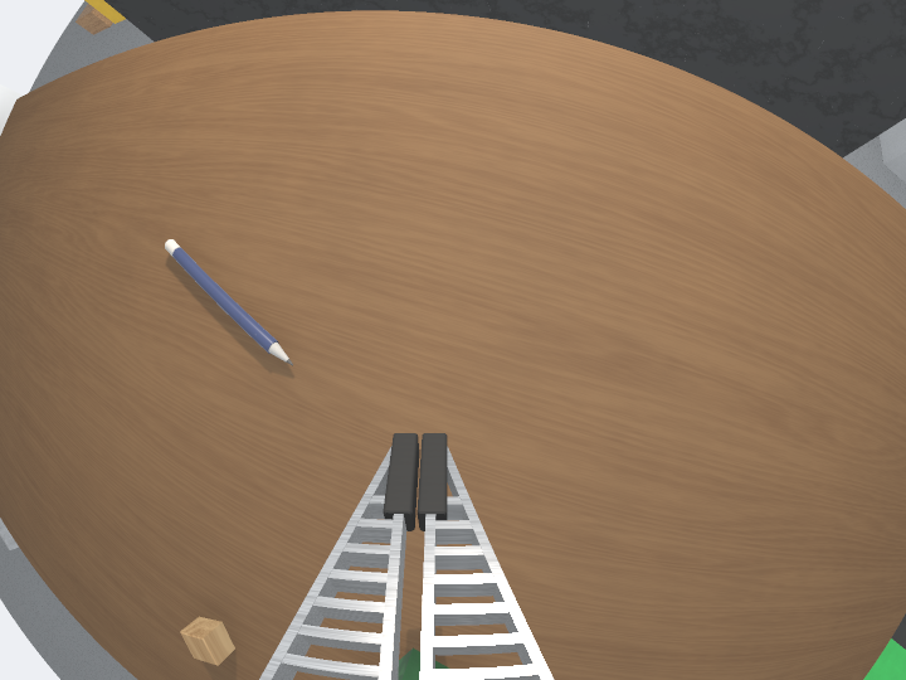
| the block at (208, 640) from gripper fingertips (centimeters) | 24.6 |
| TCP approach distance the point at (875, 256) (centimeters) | 7.1 |
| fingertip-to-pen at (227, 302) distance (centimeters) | 14.9 |
